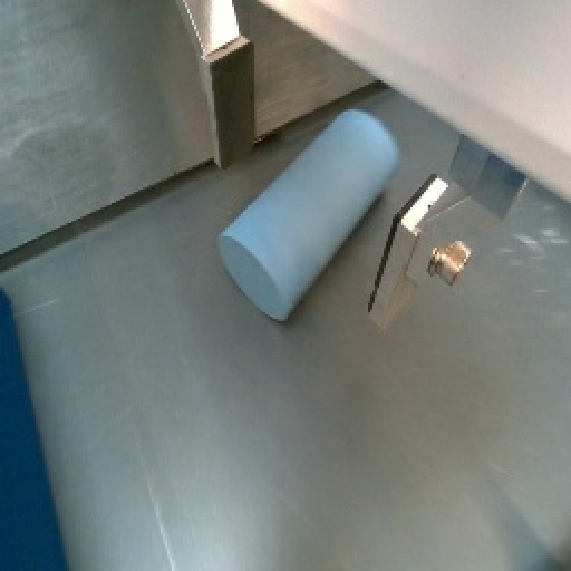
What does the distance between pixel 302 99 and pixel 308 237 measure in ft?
0.344

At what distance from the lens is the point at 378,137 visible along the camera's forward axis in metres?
0.186

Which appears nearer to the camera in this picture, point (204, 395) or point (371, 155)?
point (204, 395)

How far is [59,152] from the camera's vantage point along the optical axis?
0.590ft

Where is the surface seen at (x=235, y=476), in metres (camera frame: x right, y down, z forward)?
(-0.016, 0.054, 0.132)

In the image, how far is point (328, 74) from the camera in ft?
0.767

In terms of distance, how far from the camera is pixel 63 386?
0.490 feet

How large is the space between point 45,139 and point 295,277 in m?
0.140

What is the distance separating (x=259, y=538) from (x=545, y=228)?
19.3 centimetres

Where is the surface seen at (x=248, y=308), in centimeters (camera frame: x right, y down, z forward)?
(-1.4, 0.8, 16.8)

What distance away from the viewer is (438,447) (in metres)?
0.137

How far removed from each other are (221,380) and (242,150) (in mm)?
73

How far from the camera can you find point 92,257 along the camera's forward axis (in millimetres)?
183

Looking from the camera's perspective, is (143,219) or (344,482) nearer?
(344,482)

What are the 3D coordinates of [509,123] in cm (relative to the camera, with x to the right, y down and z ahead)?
(4.0, -2.1, 6.0)

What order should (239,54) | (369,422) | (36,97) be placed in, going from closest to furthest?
(239,54) < (369,422) < (36,97)

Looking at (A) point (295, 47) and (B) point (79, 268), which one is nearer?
(B) point (79, 268)

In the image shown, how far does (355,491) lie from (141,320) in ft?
0.361

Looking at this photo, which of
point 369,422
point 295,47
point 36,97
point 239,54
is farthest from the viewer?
point 295,47

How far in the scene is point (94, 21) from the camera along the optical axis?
0.180 metres

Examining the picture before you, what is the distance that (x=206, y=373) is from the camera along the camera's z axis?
152 mm

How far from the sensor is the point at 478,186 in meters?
0.090
